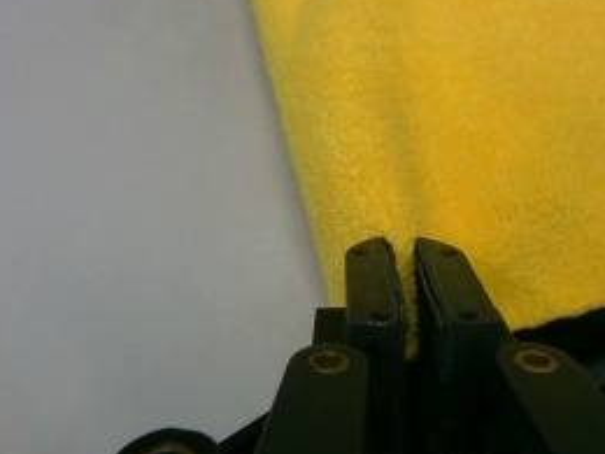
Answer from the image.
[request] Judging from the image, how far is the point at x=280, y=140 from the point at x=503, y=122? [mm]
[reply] Around 71 millimetres.
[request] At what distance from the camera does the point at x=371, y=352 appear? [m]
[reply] Roughly 0.077 metres from the viewpoint.
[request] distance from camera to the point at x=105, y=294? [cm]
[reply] Roughly 15.0 centimetres.
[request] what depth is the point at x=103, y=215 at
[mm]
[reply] The point at x=103, y=215 sits about 163 millimetres away.
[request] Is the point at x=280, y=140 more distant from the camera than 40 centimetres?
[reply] no
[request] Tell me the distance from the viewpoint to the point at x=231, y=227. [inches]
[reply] Close to 6.1 inches.
